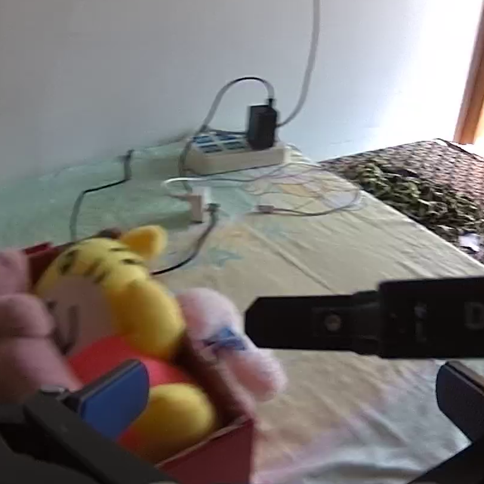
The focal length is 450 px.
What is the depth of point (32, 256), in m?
0.267
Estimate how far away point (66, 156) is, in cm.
64.1
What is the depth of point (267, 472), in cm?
29.6
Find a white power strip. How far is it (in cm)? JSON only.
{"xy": [215, 151], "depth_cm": 67.4}
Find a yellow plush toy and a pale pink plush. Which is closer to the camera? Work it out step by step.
Yellow plush toy: pixel (98, 288), depth ≈ 23.2 cm
Pale pink plush: pixel (215, 321), depth ≈ 34.2 cm
Comparison: 23.2 < 34.2
Closer to the camera: yellow plush toy
